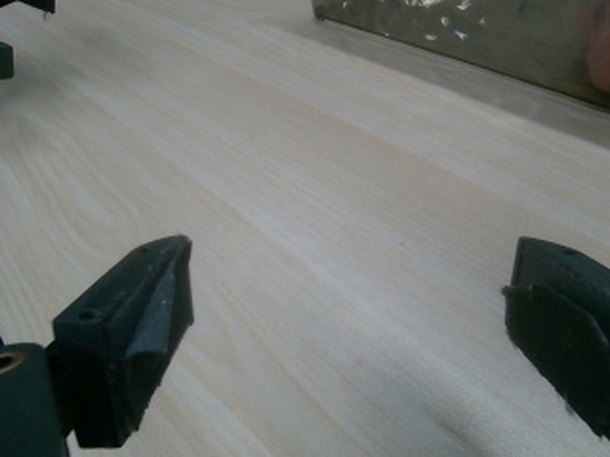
front-most of the point at 233,39, the point at 330,103: the point at 330,103
the point at 40,280 range from camera: 7.6 inches
farther object (the point at 374,307 | the point at 39,61): the point at 39,61
the point at 40,280 → the point at 233,39 length: 8.5 inches
camera range to the point at 521,151: 7.7 inches
